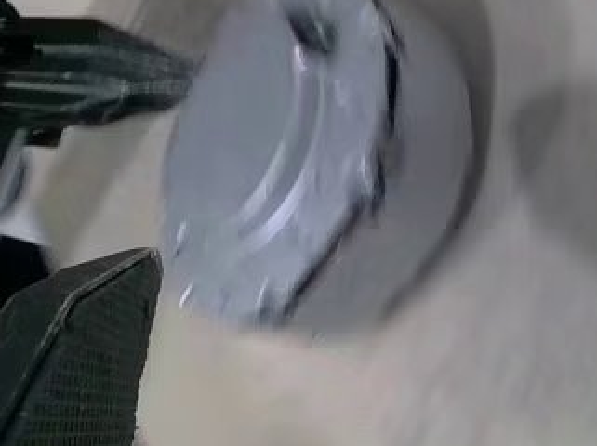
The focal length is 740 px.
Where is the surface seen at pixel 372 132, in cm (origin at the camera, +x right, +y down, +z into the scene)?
(1.5, -1.8, 14.3)

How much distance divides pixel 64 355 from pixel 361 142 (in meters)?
0.085

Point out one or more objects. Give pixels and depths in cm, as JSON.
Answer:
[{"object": "lid", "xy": [311, 151], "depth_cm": 15.3}]

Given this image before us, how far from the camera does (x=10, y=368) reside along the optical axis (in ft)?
0.225

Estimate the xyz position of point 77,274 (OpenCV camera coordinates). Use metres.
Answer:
(-0.026, 0.006, 0.089)

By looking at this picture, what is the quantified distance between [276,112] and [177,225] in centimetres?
4.6

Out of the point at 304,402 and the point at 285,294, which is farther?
the point at 304,402

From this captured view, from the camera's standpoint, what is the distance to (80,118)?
0.232 metres

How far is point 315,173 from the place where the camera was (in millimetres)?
152

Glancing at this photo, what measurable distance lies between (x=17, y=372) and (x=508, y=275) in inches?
4.35

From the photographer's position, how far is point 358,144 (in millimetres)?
145

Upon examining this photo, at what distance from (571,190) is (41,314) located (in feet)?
0.353

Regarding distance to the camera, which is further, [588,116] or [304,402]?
[304,402]

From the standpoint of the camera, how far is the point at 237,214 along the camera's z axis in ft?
0.535

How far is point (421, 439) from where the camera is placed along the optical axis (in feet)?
0.542

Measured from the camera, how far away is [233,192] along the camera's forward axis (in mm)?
166

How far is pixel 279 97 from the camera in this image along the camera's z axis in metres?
0.159

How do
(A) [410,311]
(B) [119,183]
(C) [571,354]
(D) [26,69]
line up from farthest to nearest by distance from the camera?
1. (B) [119,183]
2. (D) [26,69]
3. (A) [410,311]
4. (C) [571,354]
